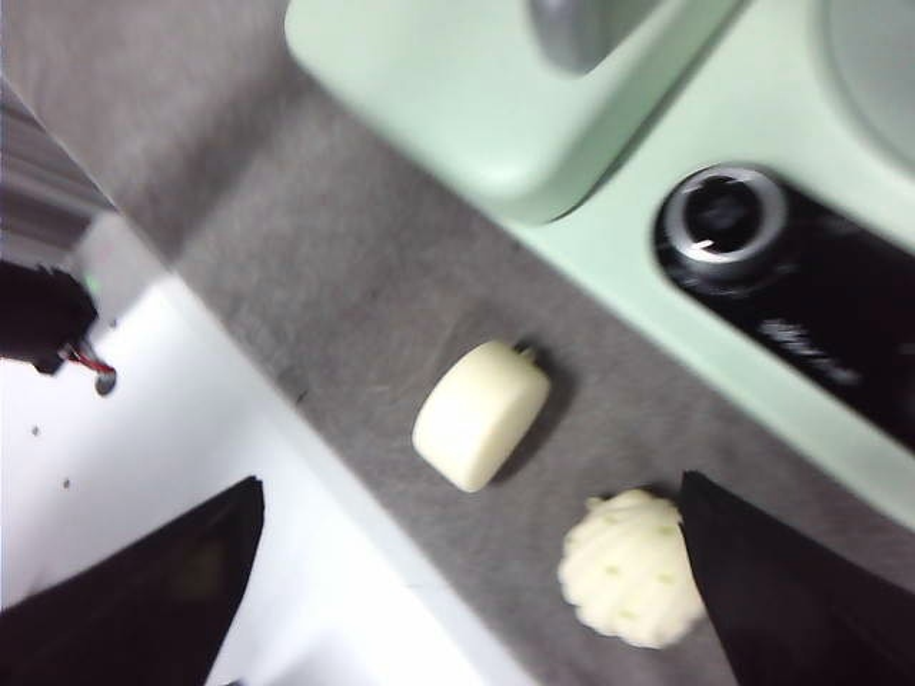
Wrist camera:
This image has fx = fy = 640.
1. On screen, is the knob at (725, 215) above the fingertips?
yes
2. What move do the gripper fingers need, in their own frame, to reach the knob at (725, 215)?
81 mm to the right, 35 mm up, 103 mm forward
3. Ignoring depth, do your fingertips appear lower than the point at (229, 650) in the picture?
no
